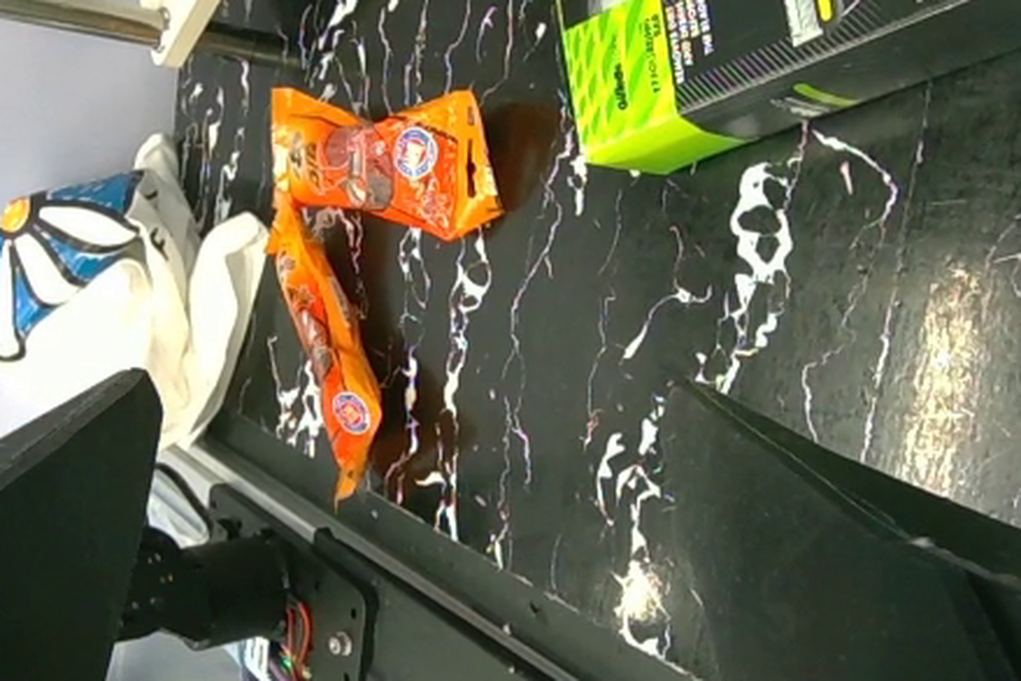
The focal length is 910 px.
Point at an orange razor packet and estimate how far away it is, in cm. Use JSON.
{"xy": [322, 314], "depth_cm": 52.9}
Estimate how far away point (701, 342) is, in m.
0.357
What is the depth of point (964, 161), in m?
0.284
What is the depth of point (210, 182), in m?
0.695
